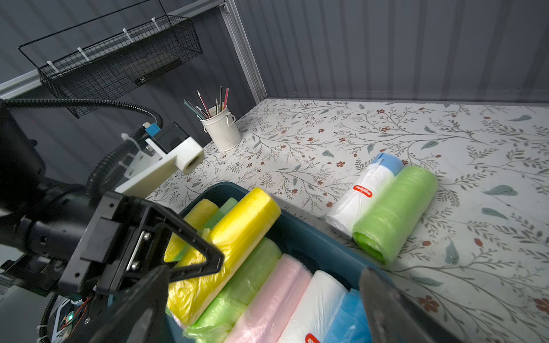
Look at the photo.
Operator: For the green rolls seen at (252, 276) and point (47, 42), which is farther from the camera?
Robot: point (47, 42)
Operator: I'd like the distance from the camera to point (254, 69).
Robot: 85.1 cm
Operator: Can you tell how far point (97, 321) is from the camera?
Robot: 6.3 cm
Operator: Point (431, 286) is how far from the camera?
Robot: 21.6 cm
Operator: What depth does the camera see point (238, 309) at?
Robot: 22.9 cm
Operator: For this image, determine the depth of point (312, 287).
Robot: 22.2 cm
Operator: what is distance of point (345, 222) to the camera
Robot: 26.7 cm
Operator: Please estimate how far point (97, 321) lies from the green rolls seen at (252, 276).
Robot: 20.8 cm
